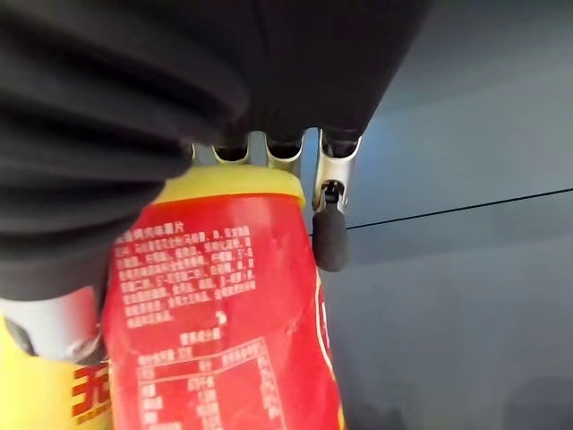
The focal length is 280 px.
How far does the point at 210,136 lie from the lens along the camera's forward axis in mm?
70

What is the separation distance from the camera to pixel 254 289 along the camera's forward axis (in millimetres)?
86

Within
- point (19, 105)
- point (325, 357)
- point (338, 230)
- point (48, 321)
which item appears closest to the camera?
point (19, 105)

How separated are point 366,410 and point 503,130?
303 millimetres

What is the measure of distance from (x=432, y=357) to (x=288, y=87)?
29.5cm

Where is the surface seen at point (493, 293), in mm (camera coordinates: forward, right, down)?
(256, 202, 59)

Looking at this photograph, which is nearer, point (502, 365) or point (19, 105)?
point (19, 105)

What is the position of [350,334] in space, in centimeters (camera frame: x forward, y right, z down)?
(30.0, 8.4, 11.4)

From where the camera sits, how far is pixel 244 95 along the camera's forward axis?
0.231 ft

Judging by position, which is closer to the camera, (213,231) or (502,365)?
(213,231)

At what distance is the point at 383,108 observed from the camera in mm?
303

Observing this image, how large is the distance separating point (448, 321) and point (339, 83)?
276 mm

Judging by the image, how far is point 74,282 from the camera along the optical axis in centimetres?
7.1

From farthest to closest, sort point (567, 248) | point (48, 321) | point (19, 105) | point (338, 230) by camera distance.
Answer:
point (567, 248), point (338, 230), point (48, 321), point (19, 105)

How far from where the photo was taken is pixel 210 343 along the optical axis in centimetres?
8.1

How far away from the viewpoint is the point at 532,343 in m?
0.24

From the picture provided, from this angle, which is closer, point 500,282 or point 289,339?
point 289,339

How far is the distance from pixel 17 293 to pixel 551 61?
0.40 meters

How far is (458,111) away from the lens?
277mm

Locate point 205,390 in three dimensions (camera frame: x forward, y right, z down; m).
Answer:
(0.079, -0.019, 0.045)

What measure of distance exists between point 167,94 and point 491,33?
0.36 m

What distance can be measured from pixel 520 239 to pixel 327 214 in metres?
0.24

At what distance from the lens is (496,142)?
0.26 meters
